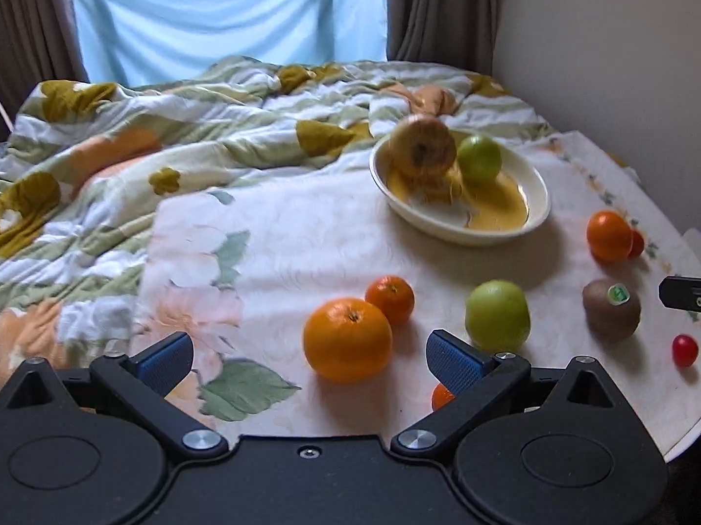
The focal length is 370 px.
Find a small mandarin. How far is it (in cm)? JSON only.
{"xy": [390, 299], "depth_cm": 24.9}
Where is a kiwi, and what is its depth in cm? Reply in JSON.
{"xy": [610, 311], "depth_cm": 21.5}
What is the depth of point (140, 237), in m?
0.625
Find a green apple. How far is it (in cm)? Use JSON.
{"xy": [480, 157], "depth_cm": 34.7}
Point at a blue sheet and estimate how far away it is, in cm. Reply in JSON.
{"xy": [230, 3], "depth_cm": 117.9}
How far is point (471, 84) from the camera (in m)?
1.018
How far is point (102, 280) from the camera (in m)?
0.548
